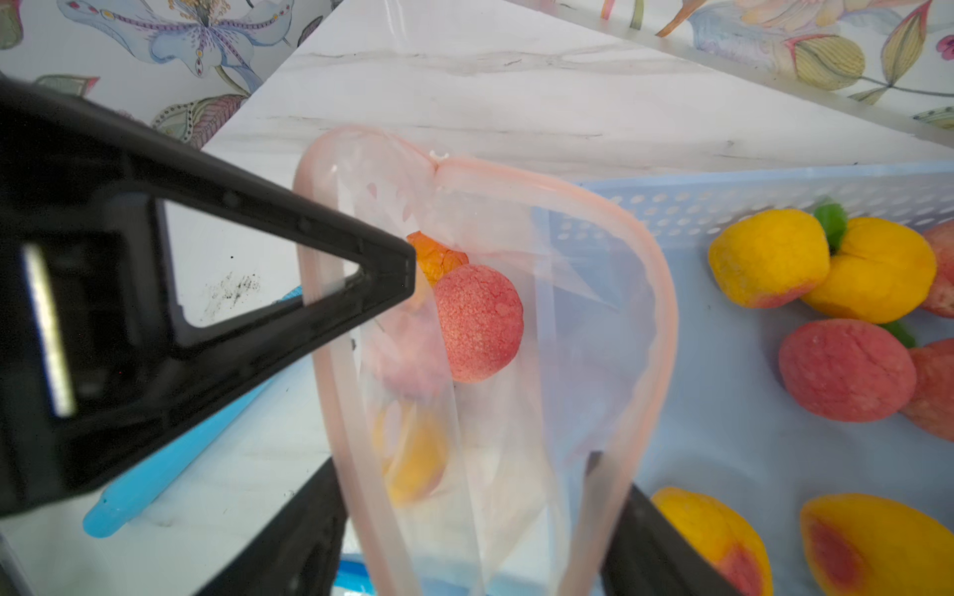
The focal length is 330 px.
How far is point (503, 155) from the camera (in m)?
0.339
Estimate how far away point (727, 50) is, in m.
0.355
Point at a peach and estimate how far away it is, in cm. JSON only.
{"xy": [846, 365], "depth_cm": 20.1}
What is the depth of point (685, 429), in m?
0.239
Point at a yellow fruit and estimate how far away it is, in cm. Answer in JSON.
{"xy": [770, 251], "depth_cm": 21.8}
